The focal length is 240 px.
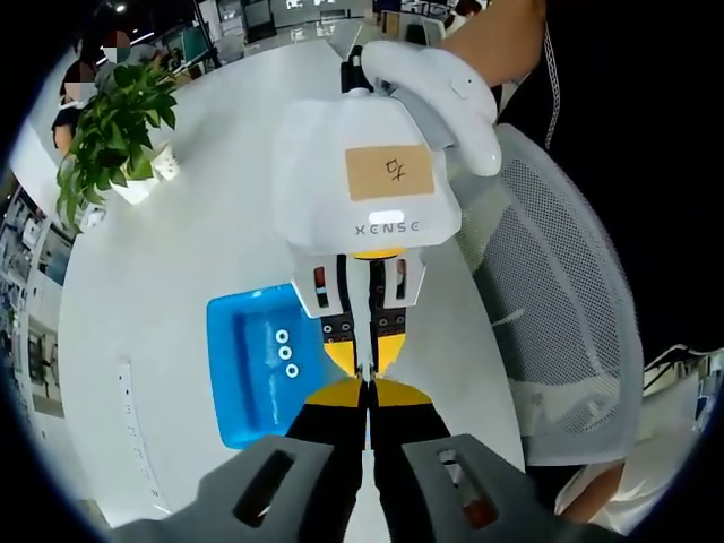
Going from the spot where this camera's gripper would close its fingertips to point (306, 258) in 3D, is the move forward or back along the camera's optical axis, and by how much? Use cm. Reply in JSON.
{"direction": "forward", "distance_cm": 2.2}

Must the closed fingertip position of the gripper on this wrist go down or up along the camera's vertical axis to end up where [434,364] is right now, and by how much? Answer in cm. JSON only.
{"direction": "down", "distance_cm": 4.9}

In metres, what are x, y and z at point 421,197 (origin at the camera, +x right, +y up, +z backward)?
(0.016, 0.022, -0.067)

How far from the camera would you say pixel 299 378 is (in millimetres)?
243

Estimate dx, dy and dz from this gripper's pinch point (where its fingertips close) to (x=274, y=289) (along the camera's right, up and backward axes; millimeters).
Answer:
(-98, 41, -117)

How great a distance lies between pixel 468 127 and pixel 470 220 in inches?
11.74

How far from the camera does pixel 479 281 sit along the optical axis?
0.324 meters

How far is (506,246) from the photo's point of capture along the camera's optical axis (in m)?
0.285

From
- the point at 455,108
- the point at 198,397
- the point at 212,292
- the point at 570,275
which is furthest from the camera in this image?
the point at 212,292

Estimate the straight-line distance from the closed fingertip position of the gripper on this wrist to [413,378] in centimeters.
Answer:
15.3

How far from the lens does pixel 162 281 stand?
291mm

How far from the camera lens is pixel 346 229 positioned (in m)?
0.067

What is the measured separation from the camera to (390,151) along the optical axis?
6.3 cm

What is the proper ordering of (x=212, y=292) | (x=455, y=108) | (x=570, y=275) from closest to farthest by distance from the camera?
(x=455, y=108) → (x=570, y=275) → (x=212, y=292)

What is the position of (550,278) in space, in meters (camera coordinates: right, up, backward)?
(0.226, -0.009, -0.229)

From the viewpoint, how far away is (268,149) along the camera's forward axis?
15.87 inches

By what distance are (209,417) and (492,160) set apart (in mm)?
366

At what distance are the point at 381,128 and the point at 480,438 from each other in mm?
316

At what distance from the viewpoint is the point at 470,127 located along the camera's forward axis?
0.197ft

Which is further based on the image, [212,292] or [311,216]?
[212,292]

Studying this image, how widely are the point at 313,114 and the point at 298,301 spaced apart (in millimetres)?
221

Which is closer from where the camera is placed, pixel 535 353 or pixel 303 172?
pixel 303 172

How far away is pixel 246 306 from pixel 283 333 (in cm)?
5.4

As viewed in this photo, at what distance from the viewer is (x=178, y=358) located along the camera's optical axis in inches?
9.61

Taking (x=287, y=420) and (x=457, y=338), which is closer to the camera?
(x=287, y=420)

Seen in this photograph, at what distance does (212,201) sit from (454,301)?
427 mm

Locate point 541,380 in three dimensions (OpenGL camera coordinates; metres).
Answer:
(0.223, -0.139, -0.219)
